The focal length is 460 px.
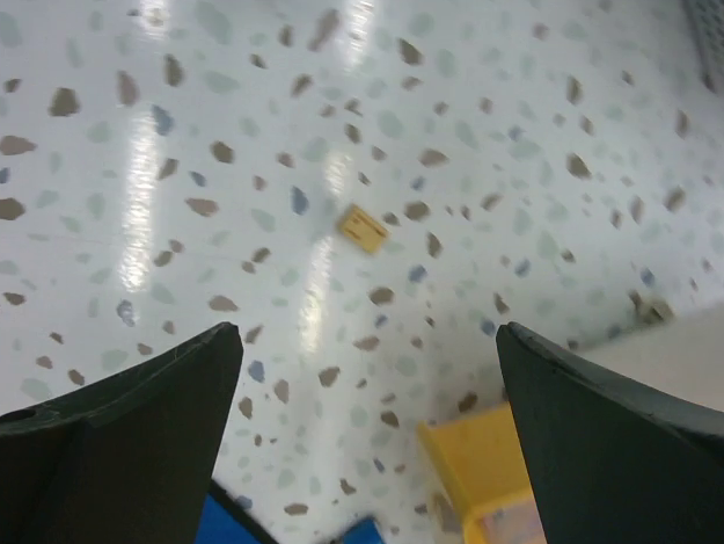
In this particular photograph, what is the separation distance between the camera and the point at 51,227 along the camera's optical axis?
303 millimetres

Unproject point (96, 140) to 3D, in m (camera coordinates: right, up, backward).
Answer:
(-0.171, 0.084, -0.296)

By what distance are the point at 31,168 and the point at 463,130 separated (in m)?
0.293

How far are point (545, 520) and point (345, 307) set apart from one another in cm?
25.4

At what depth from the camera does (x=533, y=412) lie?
0.118 m

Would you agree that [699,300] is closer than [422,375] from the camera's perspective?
No

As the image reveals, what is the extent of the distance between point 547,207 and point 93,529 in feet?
1.194

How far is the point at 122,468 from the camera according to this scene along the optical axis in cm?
8.2

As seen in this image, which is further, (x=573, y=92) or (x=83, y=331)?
(x=573, y=92)

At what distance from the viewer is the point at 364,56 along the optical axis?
0.314 m

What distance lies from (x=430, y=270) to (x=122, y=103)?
0.243m

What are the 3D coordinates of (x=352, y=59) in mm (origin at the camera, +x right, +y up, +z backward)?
(-6, 145, -313)

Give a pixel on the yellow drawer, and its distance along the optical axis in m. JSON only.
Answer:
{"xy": [490, 469], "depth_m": 0.234}

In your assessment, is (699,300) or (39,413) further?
(699,300)

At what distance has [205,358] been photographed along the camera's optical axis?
0.121 metres

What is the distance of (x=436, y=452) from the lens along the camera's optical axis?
0.853 ft

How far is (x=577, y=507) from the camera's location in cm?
9.3

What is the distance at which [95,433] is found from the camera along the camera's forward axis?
2.90 inches
